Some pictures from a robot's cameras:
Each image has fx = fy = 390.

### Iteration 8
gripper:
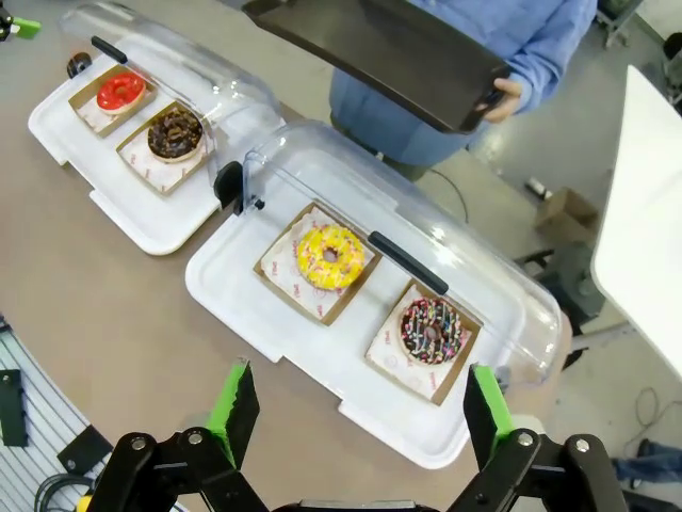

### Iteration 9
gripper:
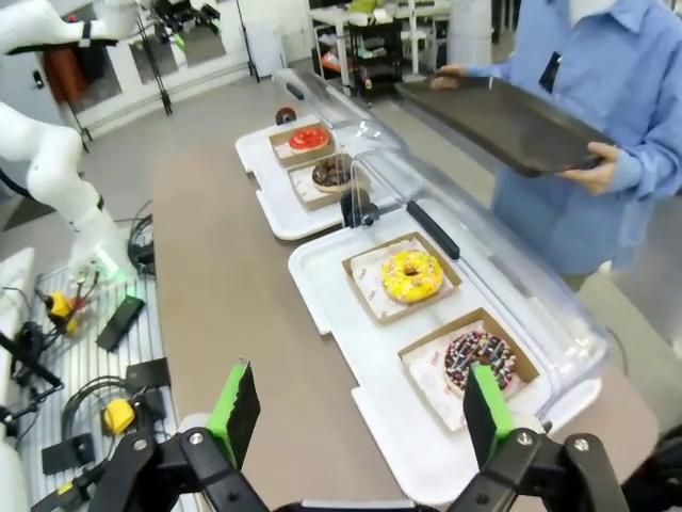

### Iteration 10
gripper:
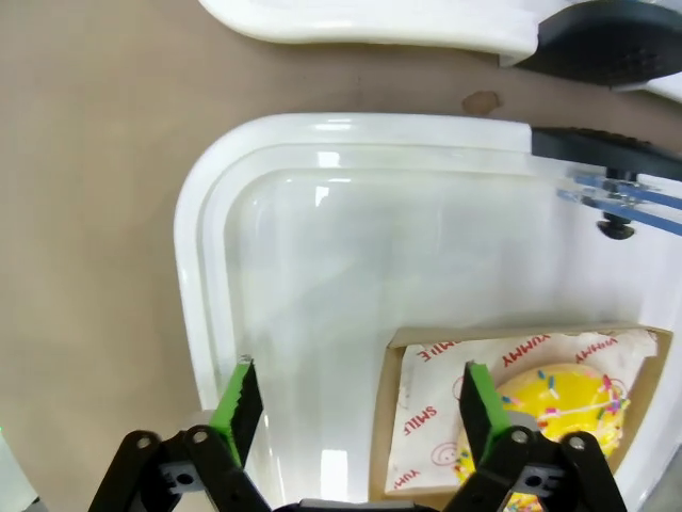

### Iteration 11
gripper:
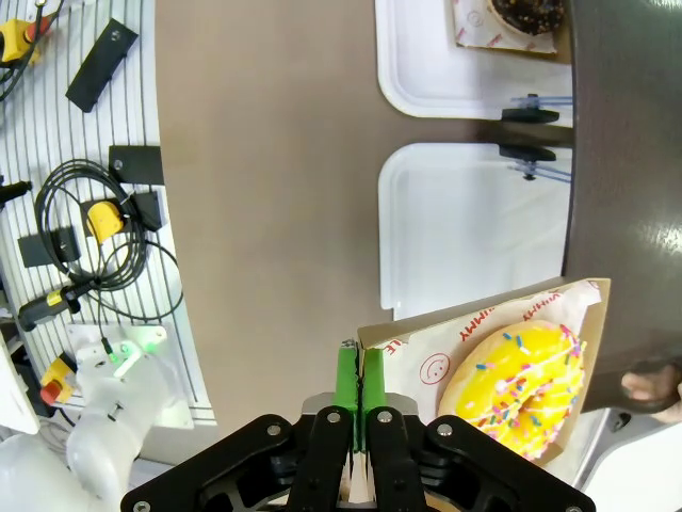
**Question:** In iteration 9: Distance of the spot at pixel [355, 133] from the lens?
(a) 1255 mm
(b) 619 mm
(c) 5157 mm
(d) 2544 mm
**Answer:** (b) 619 mm

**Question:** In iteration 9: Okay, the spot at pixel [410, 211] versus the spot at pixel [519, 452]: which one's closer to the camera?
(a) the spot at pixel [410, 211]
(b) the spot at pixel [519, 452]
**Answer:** (b) the spot at pixel [519, 452]

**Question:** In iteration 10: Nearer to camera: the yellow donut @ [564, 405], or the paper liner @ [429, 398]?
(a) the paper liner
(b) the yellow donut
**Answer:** (b) the yellow donut

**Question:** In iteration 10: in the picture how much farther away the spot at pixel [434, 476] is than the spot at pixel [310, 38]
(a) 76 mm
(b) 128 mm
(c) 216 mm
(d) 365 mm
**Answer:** (a) 76 mm

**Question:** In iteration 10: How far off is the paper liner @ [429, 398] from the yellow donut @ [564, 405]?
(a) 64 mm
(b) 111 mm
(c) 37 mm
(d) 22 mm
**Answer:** (a) 64 mm

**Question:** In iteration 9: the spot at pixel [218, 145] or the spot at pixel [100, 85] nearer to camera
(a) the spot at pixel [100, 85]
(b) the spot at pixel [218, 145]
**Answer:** (b) the spot at pixel [218, 145]

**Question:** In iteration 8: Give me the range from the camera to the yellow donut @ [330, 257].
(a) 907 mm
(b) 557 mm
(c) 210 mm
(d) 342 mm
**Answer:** (b) 557 mm

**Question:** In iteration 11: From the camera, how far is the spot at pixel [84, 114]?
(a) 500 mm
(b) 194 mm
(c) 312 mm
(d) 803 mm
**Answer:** (a) 500 mm

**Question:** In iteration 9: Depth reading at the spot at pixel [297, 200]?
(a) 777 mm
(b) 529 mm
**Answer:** (a) 777 mm

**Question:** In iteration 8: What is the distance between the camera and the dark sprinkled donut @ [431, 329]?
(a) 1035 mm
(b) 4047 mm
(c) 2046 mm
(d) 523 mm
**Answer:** (d) 523 mm

